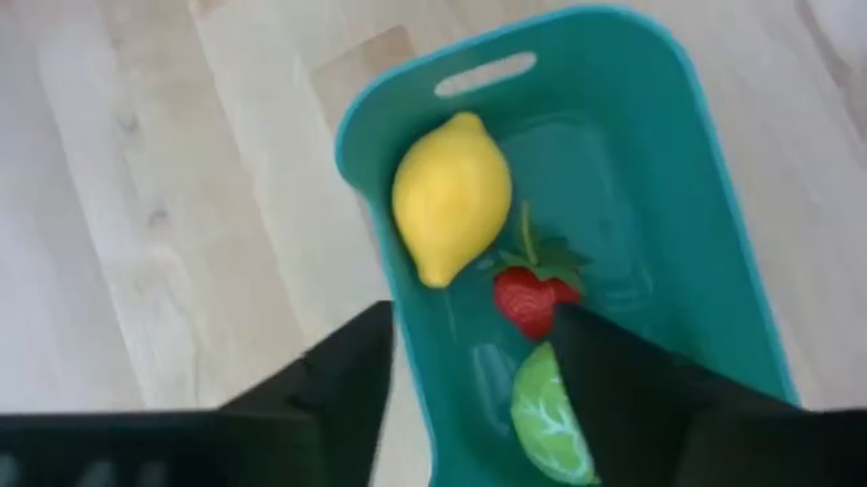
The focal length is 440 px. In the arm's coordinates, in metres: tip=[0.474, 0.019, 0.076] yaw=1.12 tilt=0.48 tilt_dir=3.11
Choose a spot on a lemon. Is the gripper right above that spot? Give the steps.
Lemon: pixel (451, 196)
Where the gripper would land: (494, 311)
Offset right in the picture ~ -0.012 m
Offset up in the picture ~ 0.039 m
Picture right, in the arm's axes = (cos(yaw), sin(yaw)) = (cos(1.12), sin(1.12)) = (0.436, 0.900)
Picture up, in the arm's axes = (-sin(yaw), cos(yaw)) = (-0.900, 0.436)
Move = offset right * picture right + offset up * picture up = -0.012 * (0.436, 0.900) + 0.039 * (-0.900, 0.436) = (-0.040, 0.006) m
New position = tip + move = (0.474, 0.019) + (-0.040, 0.006) = (0.434, 0.025) m
Distance to move = sqrt((-0.040)**2 + 0.006**2) = 0.040 m
Lined up (within 0.02 m)? 0.040 >= 0.02, so no
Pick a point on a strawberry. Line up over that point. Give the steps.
Strawberry: pixel (527, 294)
Where the gripper would land: (494, 311)
Offset right in the picture ~ 0.012 m
Offset up in the picture ~ 0.006 m
Picture right, in the arm's axes = (cos(yaw), sin(yaw)) = (cos(1.12), sin(1.12)) = (0.436, 0.900)
Picture up, in the arm's axes = (-sin(yaw), cos(yaw)) = (-0.900, 0.436)
Move = offset right * picture right + offset up * picture up = 0.012 * (0.436, 0.900) + 0.006 * (-0.900, 0.436) = (0.000, 0.013) m
New position = tip + move = (0.474, 0.019) + (0.000, 0.013) = (0.474, 0.032) m
Distance to move = sqrt(0.000**2 + 0.013**2) = 0.013 m
Lined up before the move (within 0.02 m)? 0.013 < 0.02, so yes
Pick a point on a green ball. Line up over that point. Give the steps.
Green ball: pixel (550, 420)
Where the gripper would land: (494, 311)
Offset right in the picture ~ 0.019 m
Offset up in the picture ~ -0.032 m
Picture right, in the arm's axes = (cos(yaw), sin(yaw)) = (cos(1.12), sin(1.12)) = (0.436, 0.900)
Picture up, in the arm's axes = (-sin(yaw), cos(yaw)) = (-0.900, 0.436)
Move = offset right * picture right + offset up * picture up = 0.019 * (0.436, 0.900) + (-0.032) * (-0.900, 0.436) = (0.037, 0.003) m
New position = tip + move = (0.474, 0.019) + (0.037, 0.003) = (0.511, 0.022) m
Distance to move = sqrt(0.037**2 + 0.003**2) = 0.037 m
Lined up before the move (within 0.02 m)? 0.037 >= 0.02, so no
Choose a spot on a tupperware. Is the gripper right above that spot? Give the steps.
Tupperware: pixel (361, 122)
Where the gripper would land: (494, 311)
Offset right in the picture ~ -0.038 m
Offset up in the picture ~ 0.060 m
Picture right, in the arm's axes = (cos(yaw), sin(yaw)) = (cos(1.12), sin(1.12)) = (0.436, 0.900)
Picture up, in the arm's axes = (-sin(yaw), cos(yaw)) = (-0.900, 0.436)
Move = offset right * picture right + offset up * picture up = -0.038 * (0.436, 0.900) + 0.060 * (-0.900, 0.436) = (-0.071, -0.008) m
New position = tip + move = (0.474, 0.019) + (-0.071, -0.008) = (0.403, 0.011) m
Distance to move = sqrt((-0.071)**2 + (-0.008)**2) = 0.071 m
Lined up (within 0.02 m)? 0.071 >= 0.02, so no
